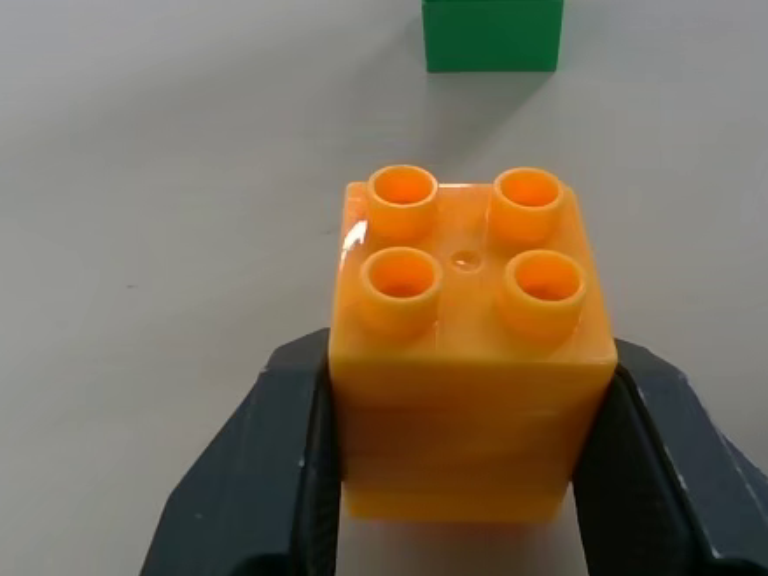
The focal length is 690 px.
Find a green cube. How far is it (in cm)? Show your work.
Pixel: (467, 34)
Edges: (424, 35), (558, 35)
Span in the image = 558 - 424 = 134 px
Actual span ≈ 3.3 cm
Depth = focal length × actual span / span in the image = 690 × 3.3 / 134 = 17.0 cm
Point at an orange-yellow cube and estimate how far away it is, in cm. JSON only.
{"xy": [476, 358], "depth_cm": 7.6}
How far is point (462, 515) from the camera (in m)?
0.10
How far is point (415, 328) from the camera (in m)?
0.08
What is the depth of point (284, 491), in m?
0.06
